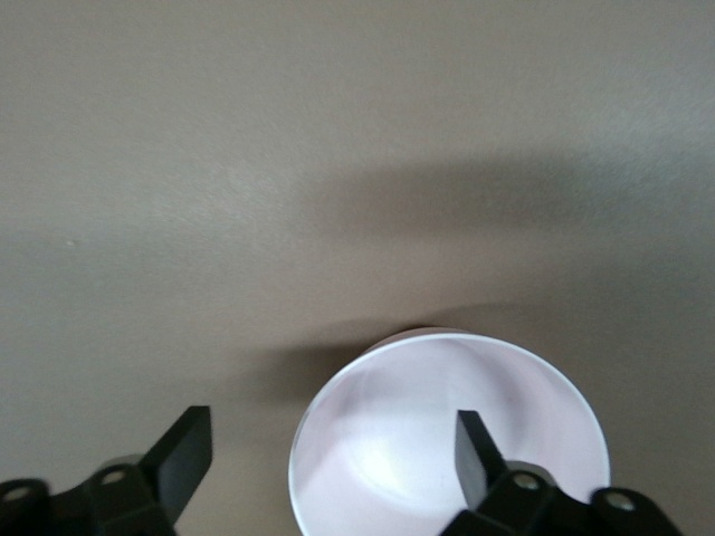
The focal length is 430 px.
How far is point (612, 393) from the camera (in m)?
0.196
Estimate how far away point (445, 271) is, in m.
0.191
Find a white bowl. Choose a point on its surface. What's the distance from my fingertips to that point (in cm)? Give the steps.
Where the fingertips would meet: at (333, 436), depth ≈ 16.4 cm
White bowl: at (371, 471), depth ≈ 19.9 cm
Ahead = object depth − fingertip depth = 19.9 − 16.4 = 3.5 cm
Right of the fingertips ≈ 1.5 cm
Down from the fingertips ≈ 3.0 cm
Distance = √(ahead² + right² + down²) = √(3.5² + 1.5² + 3.0²) = 4.8 cm
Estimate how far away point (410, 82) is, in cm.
18.0
